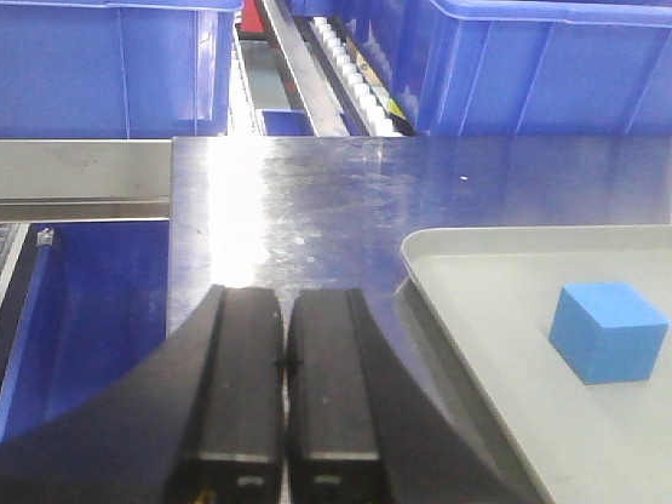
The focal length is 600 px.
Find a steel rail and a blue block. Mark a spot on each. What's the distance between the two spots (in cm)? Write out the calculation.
Steel rail: at (32, 177), depth ≈ 60.5 cm
Blue block: at (608, 333), depth ≈ 28.4 cm
Difference across the image ≈ 40.8 cm
Depth difference = 60.5 - 28.4 = 32.1 cm
Distance = √(difference across the image² + depth difference²) = √(40.8² + 32.1²) = 51.9 cm
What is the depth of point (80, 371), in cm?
104.3
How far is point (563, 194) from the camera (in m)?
0.52
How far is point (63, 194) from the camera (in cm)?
62.1
